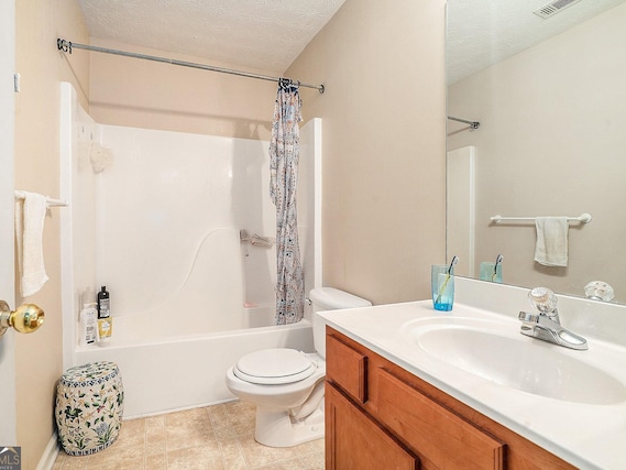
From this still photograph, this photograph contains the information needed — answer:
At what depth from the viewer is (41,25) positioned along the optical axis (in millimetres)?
1421

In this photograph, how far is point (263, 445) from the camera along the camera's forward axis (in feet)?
5.46

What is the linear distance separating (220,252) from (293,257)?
808 mm

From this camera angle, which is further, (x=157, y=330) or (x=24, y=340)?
(x=157, y=330)

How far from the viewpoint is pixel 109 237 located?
8.12ft

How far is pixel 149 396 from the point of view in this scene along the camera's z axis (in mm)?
1894

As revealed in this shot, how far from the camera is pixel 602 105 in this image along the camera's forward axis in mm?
885

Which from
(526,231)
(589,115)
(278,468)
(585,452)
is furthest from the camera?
(278,468)

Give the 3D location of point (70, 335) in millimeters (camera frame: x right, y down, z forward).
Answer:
(-1306, 539, 1744)

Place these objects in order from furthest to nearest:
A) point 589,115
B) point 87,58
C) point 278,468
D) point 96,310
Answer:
point 87,58 > point 96,310 > point 278,468 > point 589,115

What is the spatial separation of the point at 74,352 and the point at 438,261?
1949 millimetres

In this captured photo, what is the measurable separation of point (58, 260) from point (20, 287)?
68 centimetres

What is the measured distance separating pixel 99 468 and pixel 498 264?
1.90 m

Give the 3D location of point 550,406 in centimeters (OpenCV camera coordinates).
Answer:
(40, 29, 57)

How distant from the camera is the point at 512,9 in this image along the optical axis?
1130 mm

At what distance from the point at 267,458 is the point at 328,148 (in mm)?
1801

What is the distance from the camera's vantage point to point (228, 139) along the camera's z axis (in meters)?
2.85

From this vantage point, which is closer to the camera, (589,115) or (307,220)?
(589,115)

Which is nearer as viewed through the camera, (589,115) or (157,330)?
(589,115)

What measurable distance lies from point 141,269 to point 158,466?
58.2 inches

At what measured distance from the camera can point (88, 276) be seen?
2193 millimetres

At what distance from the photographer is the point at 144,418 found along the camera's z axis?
6.14 feet

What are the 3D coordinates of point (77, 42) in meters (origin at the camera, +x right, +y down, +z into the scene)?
(-1.49, -1.21, 2.04)
